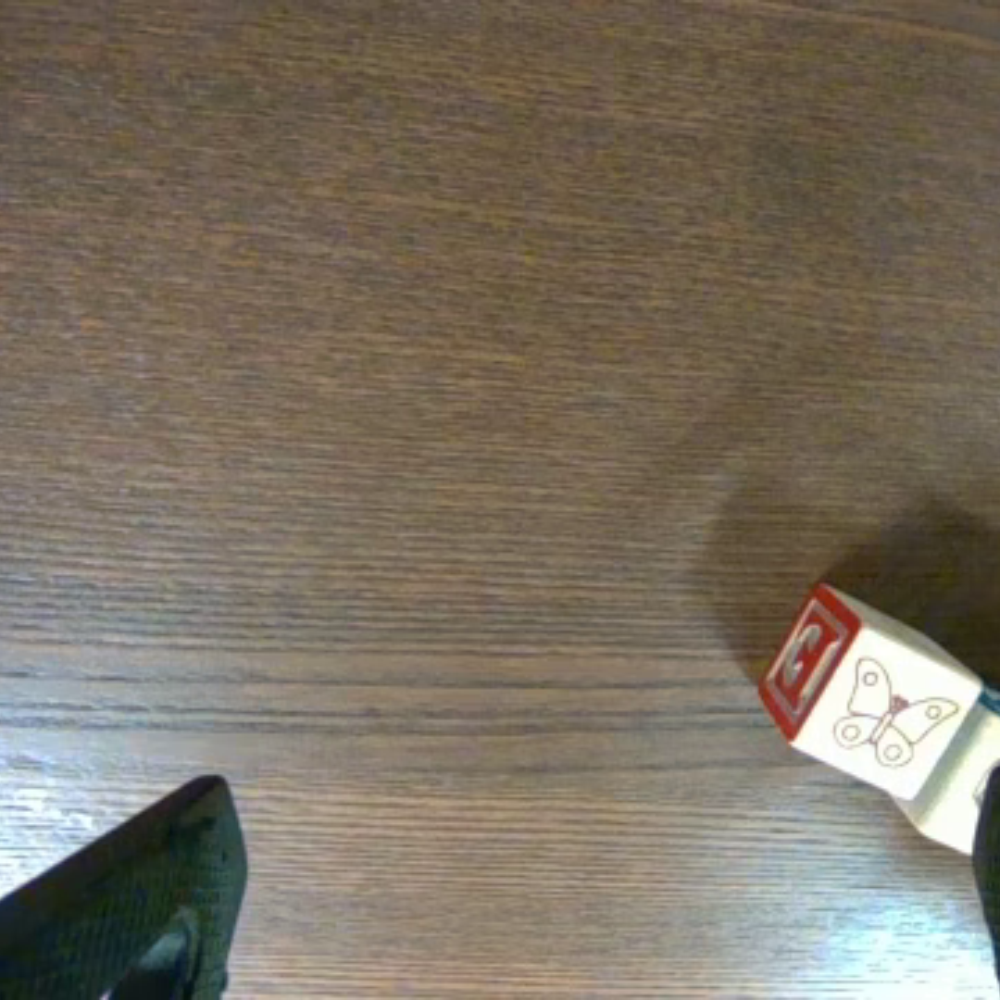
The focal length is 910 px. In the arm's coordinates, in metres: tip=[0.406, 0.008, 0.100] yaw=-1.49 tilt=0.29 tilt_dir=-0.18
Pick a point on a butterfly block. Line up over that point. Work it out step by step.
Butterfly block: pixel (870, 695)
Going straight down, the gripper lands at: (574, 568)
Gap right in the image ≈ 0.059 m
Gap up in the image ≈ -0.019 m
Image right, in the arm's axes = (cos(yaw), sin(yaw)) = (cos(-1.49), sin(-1.49)) = (0.081, -0.997)
Image up, in the arm's axes = (-sin(yaw), cos(yaw)) = (0.997, 0.081)
Move = gap right × image right + gap up × image up = 0.059 × (0.081, -0.997) + (-0.019) × (0.997, 0.081) = (-0.014, -0.060) m
New position = tip + move = (0.406, 0.008) + (-0.014, -0.060) = (0.392, -0.052) m
Distance to move = √((-0.014)² + (-0.060)²) = 0.062 m
Lined up before the move (within 0.02 m)? 0.062 ≥ 0.02, so no
